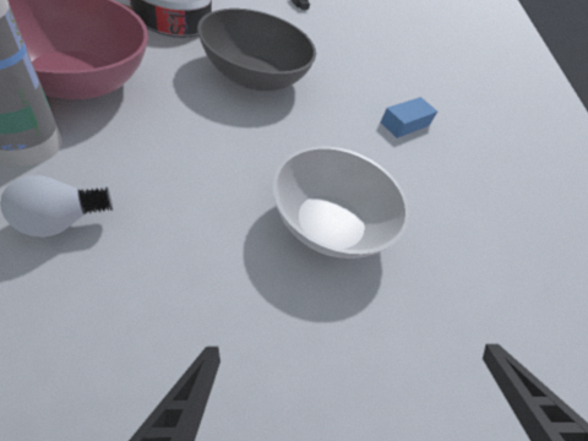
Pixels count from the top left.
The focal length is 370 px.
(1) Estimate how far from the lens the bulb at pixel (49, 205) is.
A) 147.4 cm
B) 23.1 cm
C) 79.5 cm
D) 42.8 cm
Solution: B
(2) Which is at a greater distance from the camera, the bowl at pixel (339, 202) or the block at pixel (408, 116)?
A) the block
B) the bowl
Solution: A
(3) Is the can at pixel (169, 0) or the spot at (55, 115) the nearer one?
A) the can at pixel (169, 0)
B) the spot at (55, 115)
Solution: B
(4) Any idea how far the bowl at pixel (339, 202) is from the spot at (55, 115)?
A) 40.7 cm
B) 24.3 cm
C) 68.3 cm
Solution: B
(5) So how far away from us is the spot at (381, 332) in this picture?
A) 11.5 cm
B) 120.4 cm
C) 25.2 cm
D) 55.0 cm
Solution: C
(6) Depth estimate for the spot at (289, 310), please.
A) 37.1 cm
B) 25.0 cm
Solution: B
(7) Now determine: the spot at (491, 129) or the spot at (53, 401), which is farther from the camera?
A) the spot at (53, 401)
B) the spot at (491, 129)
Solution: B
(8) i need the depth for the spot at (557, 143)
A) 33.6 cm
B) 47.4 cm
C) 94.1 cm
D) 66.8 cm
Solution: B
